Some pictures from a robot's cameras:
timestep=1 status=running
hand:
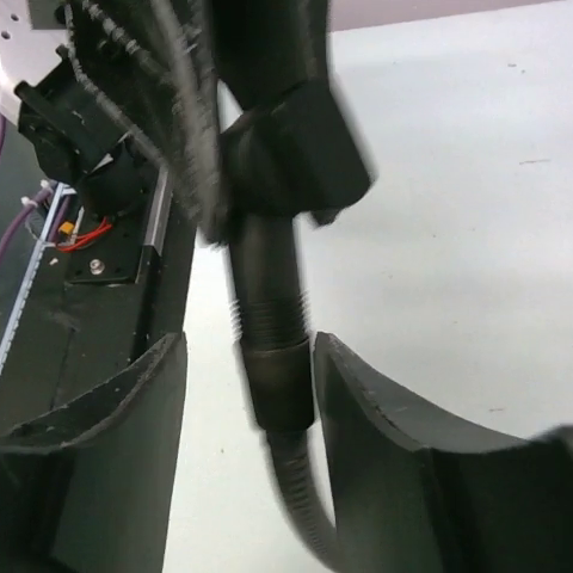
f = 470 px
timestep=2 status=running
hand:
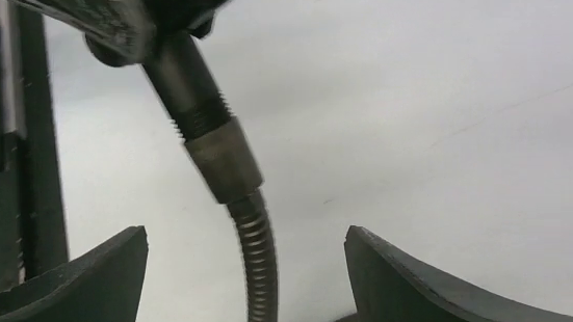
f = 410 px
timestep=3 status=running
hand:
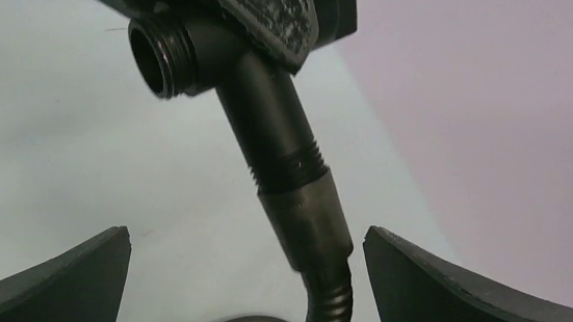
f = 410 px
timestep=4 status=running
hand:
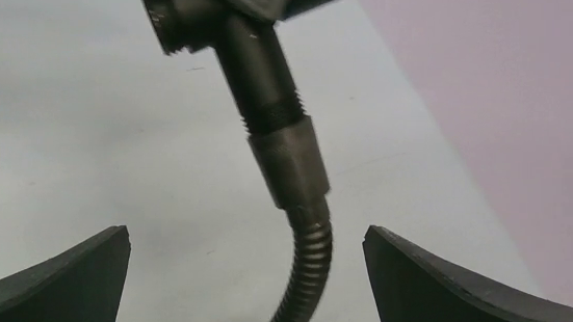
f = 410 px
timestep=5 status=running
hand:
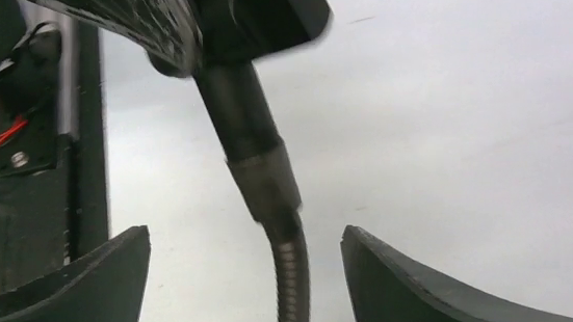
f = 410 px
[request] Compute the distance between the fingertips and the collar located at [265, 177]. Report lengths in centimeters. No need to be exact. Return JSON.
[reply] {"result_cm": 2}
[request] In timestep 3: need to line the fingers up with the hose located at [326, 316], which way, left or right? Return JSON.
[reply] {"result": "right"}
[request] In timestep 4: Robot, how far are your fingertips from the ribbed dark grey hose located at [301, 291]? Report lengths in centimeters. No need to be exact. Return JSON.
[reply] {"result_cm": 3}
